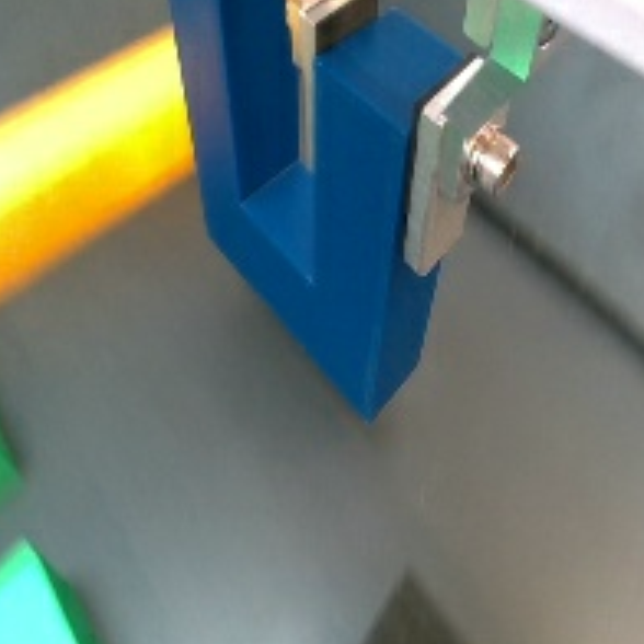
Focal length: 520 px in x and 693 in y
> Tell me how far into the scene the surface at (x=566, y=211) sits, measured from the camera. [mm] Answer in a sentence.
The depth of the surface at (x=566, y=211) is 244 mm.
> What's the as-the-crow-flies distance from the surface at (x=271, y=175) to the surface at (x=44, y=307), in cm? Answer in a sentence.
As the crow flies, the surface at (x=271, y=175) to the surface at (x=44, y=307) is 12.3 cm.
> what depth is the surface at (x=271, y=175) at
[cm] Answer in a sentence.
In camera coordinates, the surface at (x=271, y=175) has a depth of 21.1 cm.
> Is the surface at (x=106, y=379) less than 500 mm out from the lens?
Yep.
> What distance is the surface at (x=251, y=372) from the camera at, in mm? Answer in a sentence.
The distance between the lens and the surface at (x=251, y=372) is 231 mm.
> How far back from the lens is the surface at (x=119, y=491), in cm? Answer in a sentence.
The surface at (x=119, y=491) appears at a camera distance of 20.7 cm.
